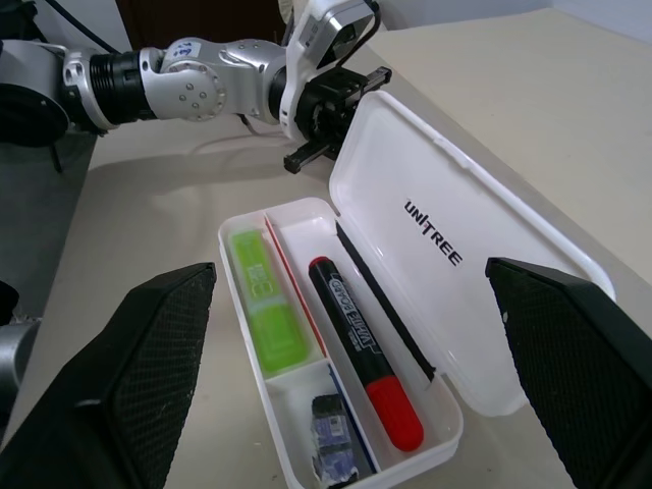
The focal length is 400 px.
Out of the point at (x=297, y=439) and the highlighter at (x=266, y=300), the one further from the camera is the highlighter at (x=266, y=300).
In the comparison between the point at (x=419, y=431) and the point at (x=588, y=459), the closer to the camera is the point at (x=588, y=459).
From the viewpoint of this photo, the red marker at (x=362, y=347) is 8.4 inches away.
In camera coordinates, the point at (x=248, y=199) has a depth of 13.4 inches.
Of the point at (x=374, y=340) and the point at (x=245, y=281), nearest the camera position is the point at (x=374, y=340).
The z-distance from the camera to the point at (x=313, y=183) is 14.0 inches.
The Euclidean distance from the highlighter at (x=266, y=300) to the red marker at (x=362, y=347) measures 2.6 inches.
